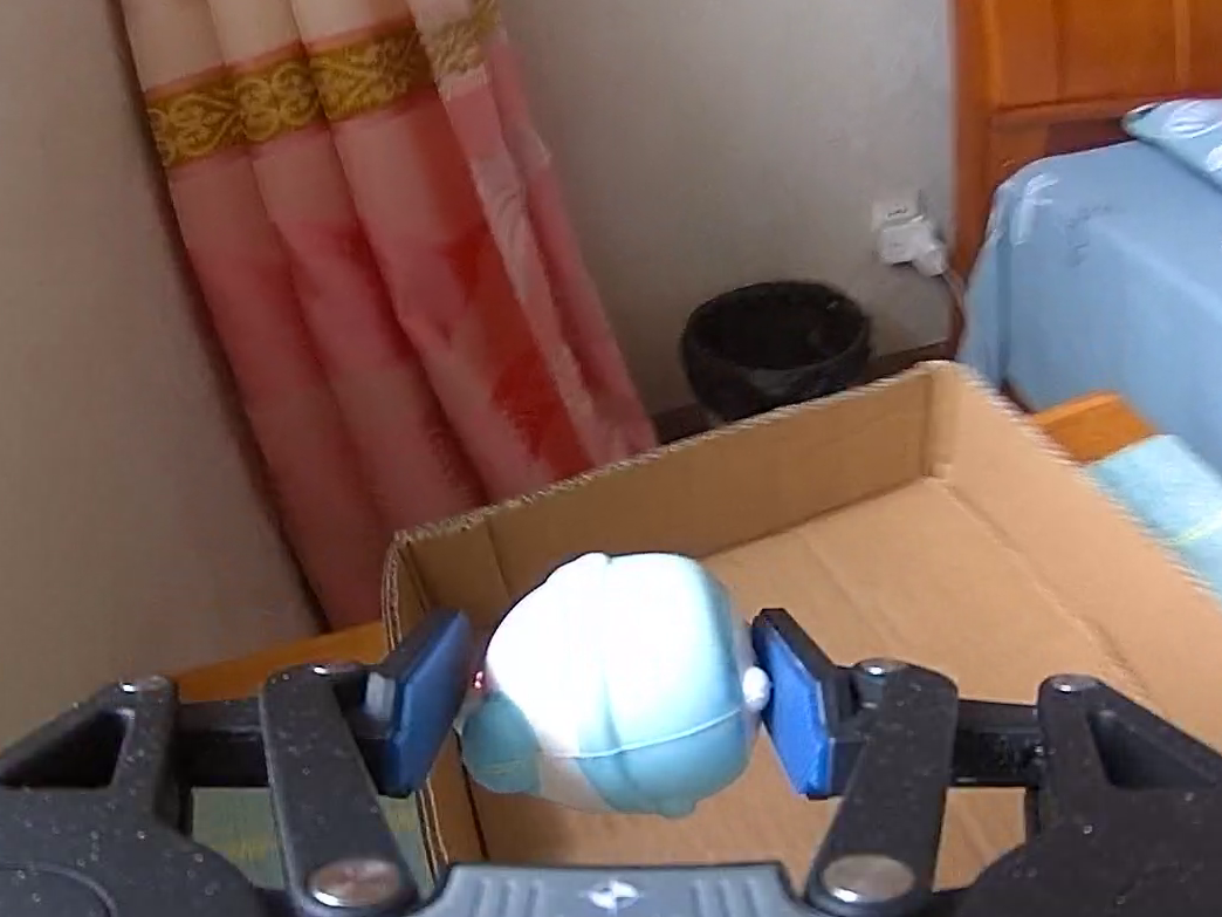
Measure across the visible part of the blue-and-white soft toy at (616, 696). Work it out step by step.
Real size ≈ 4.1 cm
Endpoints: (595, 808), (645, 554)
Apparent size = √((645 − 595)² + (808 − 554)²) = 259 px
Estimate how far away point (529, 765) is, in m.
0.125
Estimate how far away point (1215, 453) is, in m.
0.723
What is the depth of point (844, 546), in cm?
36.6
